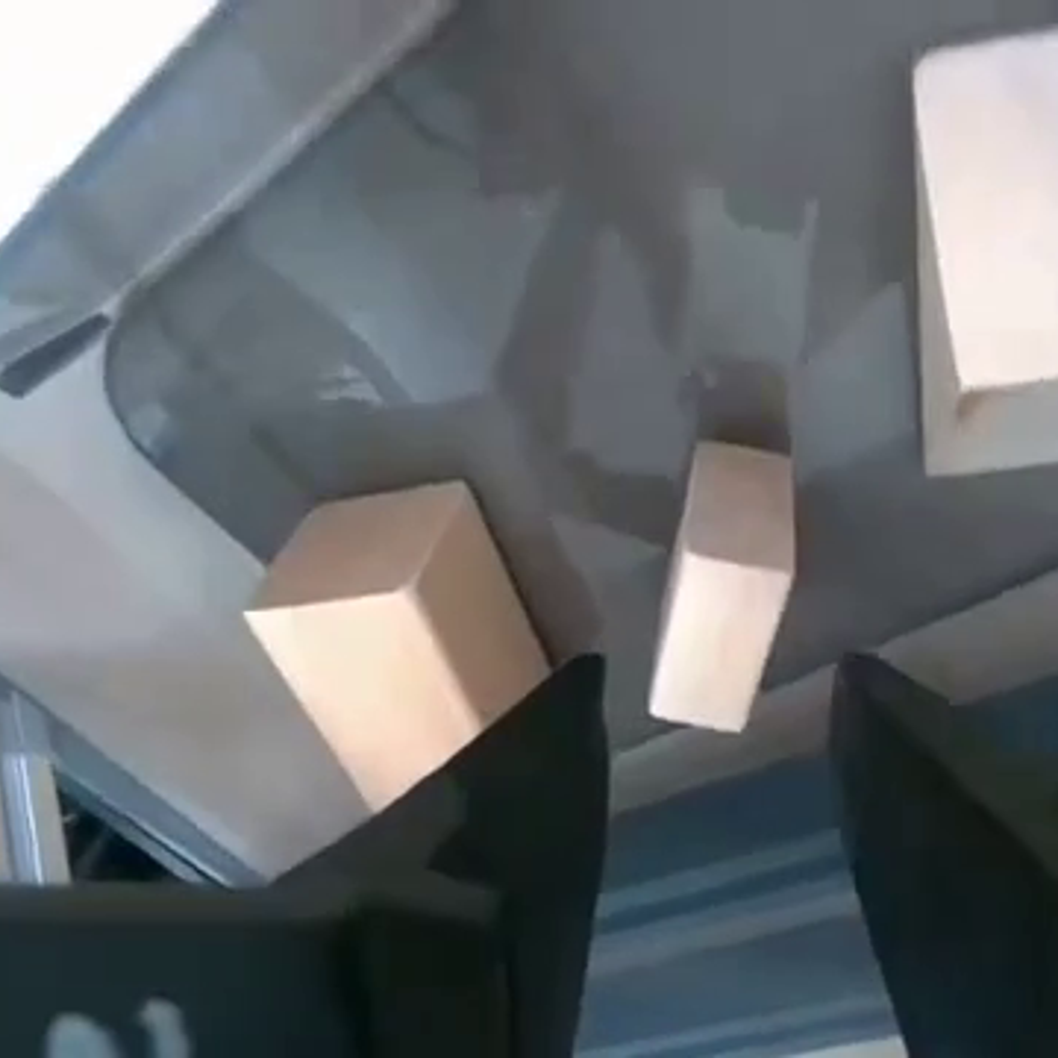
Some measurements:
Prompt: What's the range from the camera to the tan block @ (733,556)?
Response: approx. 11.8 centimeters

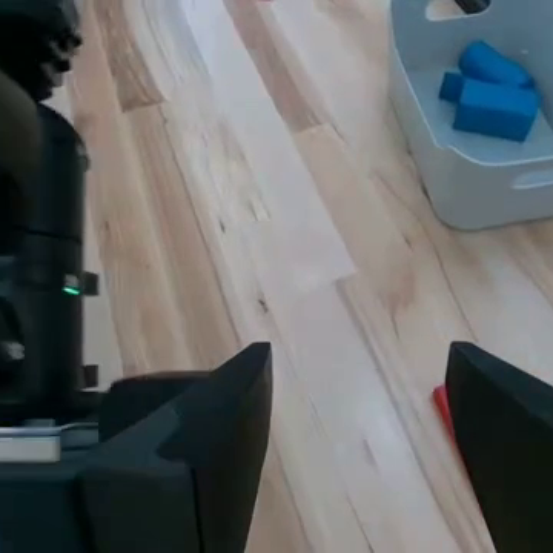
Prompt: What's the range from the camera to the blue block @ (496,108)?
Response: approx. 39.8 centimeters

